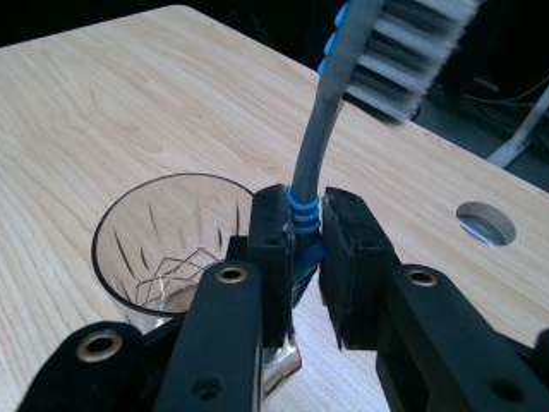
[request] How far from the camera would you say the surface at (126,136) is?
[reply] 361 mm
[request] How far into the scene is the surface at (186,76), counting from the camera?
[reply] 446 mm
[request] Let me know the depth of the surface at (67,184).
[reply] 313 mm
[request] Where along the depth axis is the surface at (321,110), counting from the camera?
[reply] 82 mm
[request] Which is at a greater distance from the camera, the surface at (500,184) or the surface at (524,165)?
[reply] The surface at (524,165)
[request] What's the range from the camera to the surface at (218,328)?
[reply] 59 mm
